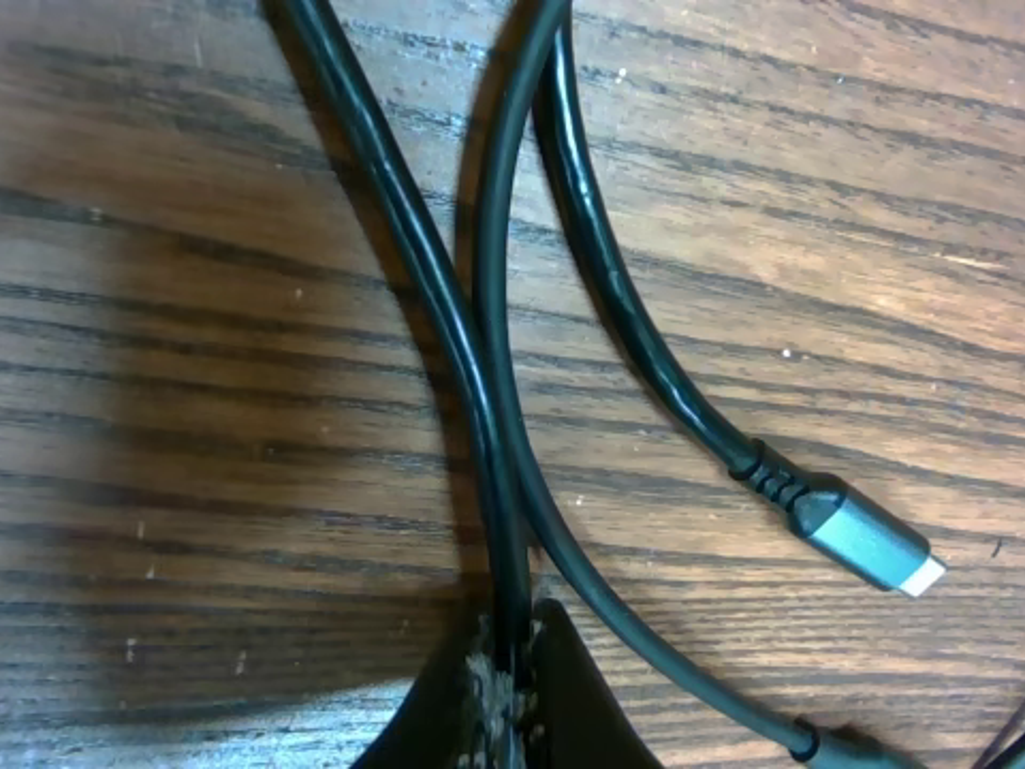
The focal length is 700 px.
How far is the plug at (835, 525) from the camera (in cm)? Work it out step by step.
Real span ≈ 1.1 cm
Edges: (820, 548), (858, 491)
Span in the image = √((858 - 820)² + (548 - 491)²) = 69 px
Depth = focal length · real span / span in the image = 700 · 1.1 / 69 = 11.2 cm
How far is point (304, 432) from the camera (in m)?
0.084
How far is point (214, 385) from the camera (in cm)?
8.0
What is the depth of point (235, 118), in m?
0.074
